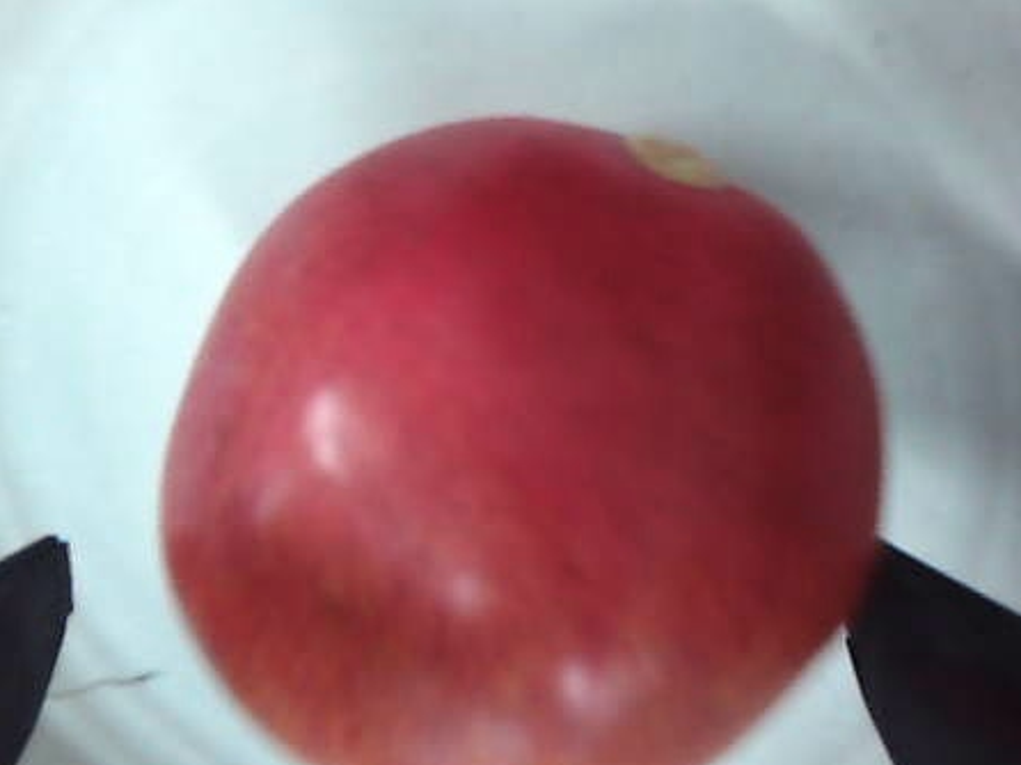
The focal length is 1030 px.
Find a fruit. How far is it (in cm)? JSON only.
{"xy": [523, 461], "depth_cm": 9.0}
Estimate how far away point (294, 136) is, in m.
0.16
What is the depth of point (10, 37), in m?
0.16
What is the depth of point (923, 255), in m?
0.14
